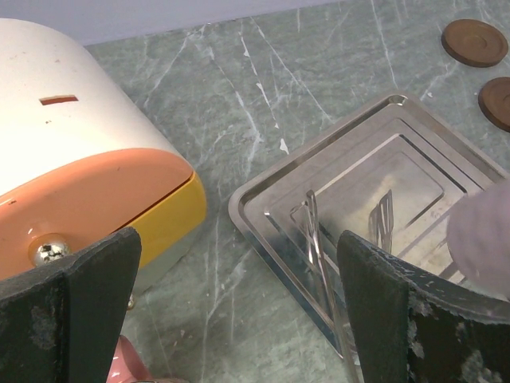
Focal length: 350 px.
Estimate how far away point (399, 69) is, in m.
0.57
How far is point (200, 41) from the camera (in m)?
0.59
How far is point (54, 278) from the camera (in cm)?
8.7
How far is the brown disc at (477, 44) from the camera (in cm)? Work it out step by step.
Physical size ≈ 10.8 cm
Edges: (444, 31), (505, 55)
Size in the image = √((505 − 444)² + (55 − 31)²) = 66 px
Distance from the camera = focal length × physical size ÷ size in the image = 350 × 10.8 ÷ 66 = 57.3 cm
